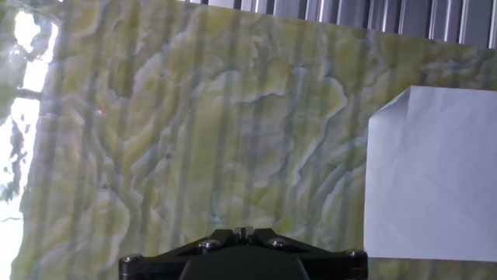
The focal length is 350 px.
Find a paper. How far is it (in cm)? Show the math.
Location: (430, 211)
Endpoints: (430, 258), (435, 88)
Apparent size = √((435 - 430)² + (258 - 88)²) = 170 px
Actual size ≈ 20.4 cm
Depth = focal length × actual size / apparent size = 350 × 20.4 / 170 = 42.0 cm
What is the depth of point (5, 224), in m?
0.400
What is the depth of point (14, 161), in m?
0.401
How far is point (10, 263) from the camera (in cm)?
40.0
